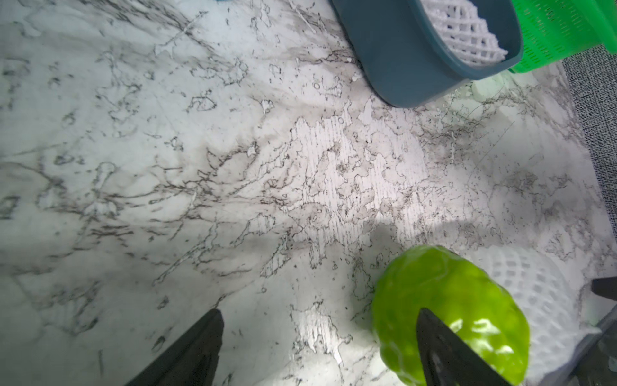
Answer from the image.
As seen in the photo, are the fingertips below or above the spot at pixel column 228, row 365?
above

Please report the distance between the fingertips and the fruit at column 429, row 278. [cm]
6.0 cm

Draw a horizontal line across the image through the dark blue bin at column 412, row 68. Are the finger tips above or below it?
below

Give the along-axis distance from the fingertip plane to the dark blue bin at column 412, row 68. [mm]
110 mm

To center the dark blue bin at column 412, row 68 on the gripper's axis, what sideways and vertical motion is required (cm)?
6.8 cm to the right and 9.5 cm up

